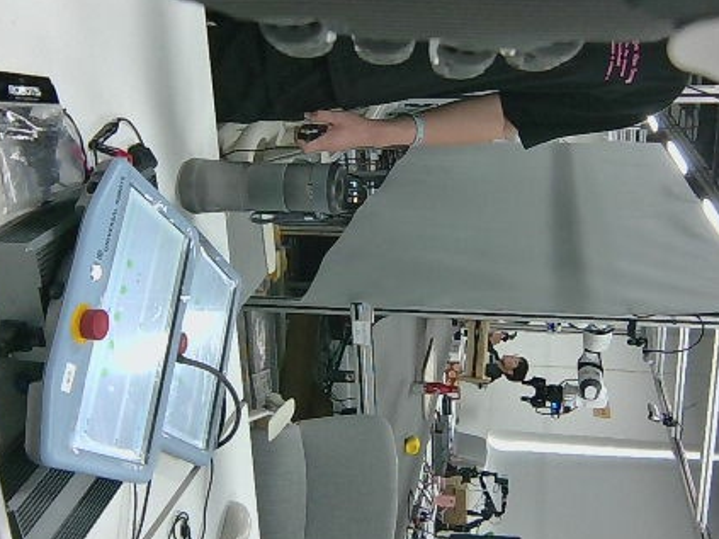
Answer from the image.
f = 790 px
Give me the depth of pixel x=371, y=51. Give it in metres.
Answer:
Around 0.195 m.
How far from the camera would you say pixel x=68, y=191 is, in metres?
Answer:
That's 0.833 m.
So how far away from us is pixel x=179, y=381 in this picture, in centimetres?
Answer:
Looks like 100.0 cm.
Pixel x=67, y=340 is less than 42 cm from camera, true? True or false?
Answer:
false
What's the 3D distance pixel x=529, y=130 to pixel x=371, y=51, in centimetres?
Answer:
~120.3 cm
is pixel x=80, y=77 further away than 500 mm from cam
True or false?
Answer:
true
